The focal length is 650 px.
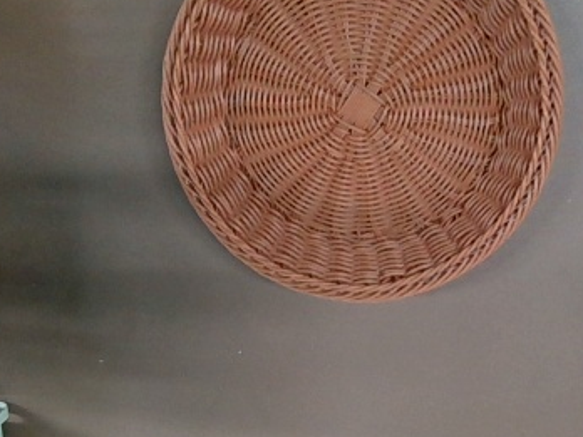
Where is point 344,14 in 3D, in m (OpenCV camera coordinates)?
(0.041, -0.154, 0.508)

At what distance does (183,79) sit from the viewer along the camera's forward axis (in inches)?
20.06

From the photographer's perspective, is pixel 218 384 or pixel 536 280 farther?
pixel 218 384

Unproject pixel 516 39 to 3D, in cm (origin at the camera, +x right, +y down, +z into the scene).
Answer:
(16.3, -12.9, 46.7)

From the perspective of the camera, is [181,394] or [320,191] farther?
[181,394]

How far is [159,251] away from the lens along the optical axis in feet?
1.943

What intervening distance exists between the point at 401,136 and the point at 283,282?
14.9 centimetres

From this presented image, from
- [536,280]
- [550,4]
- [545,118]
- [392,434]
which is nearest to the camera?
[545,118]

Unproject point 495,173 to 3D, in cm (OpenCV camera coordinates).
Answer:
(16.0, -3.5, 50.2)

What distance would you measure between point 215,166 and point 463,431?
0.330m

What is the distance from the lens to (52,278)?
0.616 m

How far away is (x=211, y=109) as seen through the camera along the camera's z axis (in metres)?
0.532

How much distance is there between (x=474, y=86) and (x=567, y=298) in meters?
0.200

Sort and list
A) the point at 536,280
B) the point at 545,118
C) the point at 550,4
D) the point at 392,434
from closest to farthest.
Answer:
the point at 545,118 < the point at 550,4 < the point at 536,280 < the point at 392,434

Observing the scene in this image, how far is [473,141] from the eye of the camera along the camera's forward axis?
0.511 m

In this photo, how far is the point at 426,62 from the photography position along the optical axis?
0.504 metres

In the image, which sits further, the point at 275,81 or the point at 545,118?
the point at 275,81

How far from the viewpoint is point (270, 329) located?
23.31 inches

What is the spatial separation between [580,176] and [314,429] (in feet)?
1.092

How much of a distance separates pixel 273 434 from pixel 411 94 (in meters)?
0.341

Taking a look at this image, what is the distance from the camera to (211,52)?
519 millimetres

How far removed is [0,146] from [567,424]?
0.563m

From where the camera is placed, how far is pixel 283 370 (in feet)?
1.966
